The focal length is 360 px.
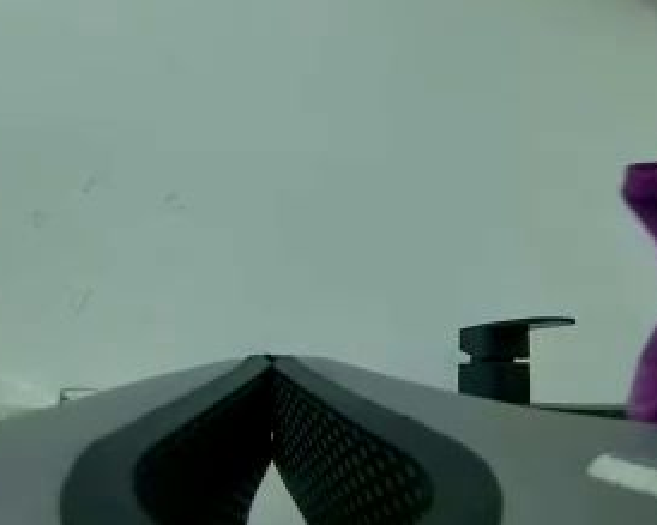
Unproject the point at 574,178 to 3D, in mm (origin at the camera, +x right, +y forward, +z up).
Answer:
(356, 472, 105)

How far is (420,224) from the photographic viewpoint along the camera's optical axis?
363 mm

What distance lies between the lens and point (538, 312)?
0.387m

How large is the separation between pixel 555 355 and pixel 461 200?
7.94 inches

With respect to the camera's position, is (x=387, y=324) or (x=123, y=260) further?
(x=387, y=324)

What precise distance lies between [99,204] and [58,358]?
0.416 ft

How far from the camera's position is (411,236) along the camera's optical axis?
356 mm

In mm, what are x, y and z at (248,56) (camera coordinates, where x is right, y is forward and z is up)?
(-85, 346, 225)

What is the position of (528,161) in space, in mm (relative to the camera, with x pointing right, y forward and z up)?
(269, 446, 123)

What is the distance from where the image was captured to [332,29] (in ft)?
1.305

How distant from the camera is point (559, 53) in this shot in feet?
1.900

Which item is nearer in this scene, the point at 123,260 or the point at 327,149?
the point at 123,260

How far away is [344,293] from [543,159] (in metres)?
0.354

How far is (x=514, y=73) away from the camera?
498 mm

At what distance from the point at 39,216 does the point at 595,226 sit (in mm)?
648

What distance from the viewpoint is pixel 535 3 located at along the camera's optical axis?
0.626 meters

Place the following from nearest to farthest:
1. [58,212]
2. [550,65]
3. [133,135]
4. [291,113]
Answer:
[58,212], [133,135], [291,113], [550,65]

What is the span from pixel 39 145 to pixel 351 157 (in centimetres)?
30.1

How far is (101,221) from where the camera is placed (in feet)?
0.848

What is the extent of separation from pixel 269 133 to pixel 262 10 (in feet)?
0.621

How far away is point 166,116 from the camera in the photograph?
299 millimetres

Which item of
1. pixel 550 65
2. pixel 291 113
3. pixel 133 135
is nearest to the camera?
pixel 133 135

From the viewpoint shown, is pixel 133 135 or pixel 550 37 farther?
pixel 550 37
